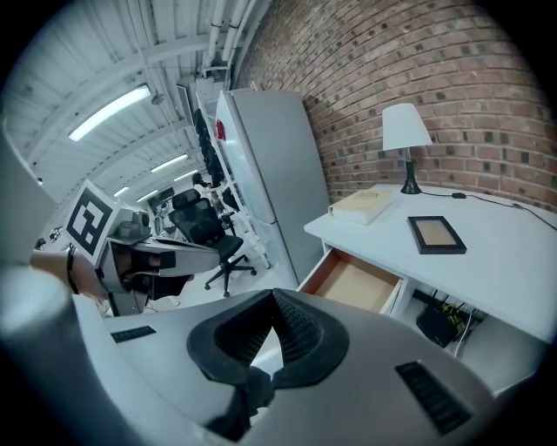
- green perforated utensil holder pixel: No green perforated utensil holder in this image.
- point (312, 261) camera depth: 106 cm.
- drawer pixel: (354, 280)
